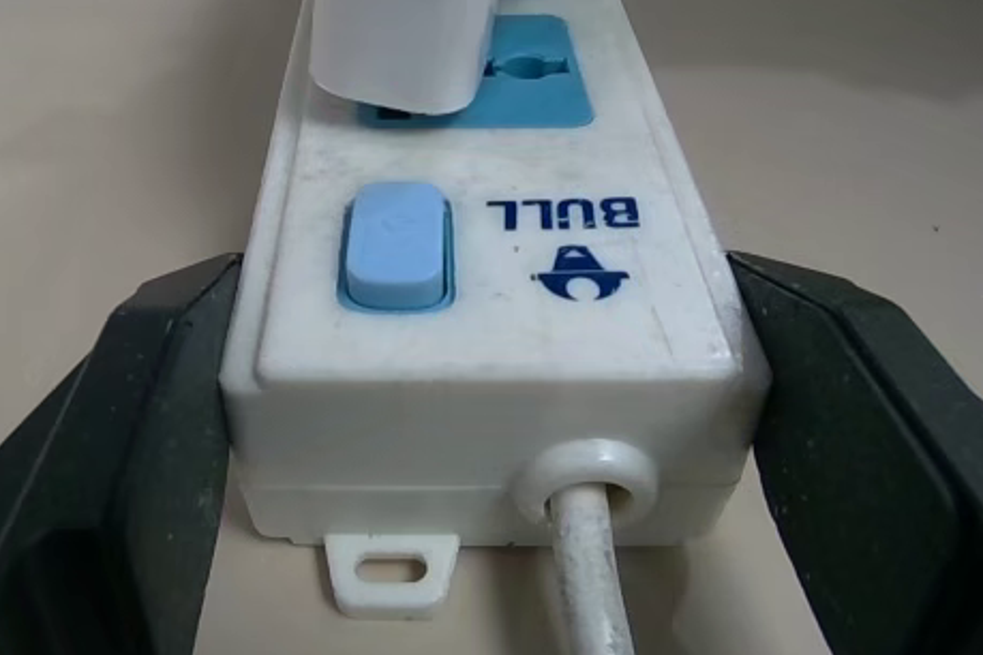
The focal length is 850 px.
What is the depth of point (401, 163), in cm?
11.0
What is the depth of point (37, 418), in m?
0.07
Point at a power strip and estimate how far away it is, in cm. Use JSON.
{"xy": [491, 315], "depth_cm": 9.0}
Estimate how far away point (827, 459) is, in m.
0.08
